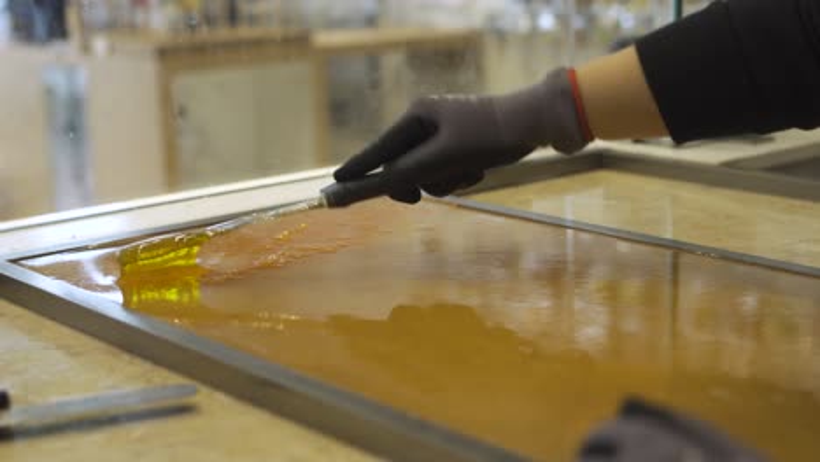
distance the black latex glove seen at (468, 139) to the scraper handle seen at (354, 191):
0.1 metres
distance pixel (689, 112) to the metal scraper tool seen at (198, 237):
0.4 metres
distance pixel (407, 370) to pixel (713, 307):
0.3 metres
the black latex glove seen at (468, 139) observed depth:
1.4 metres
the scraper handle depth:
1.4 metres
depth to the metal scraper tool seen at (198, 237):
1.5 metres
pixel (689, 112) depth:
1.4 metres
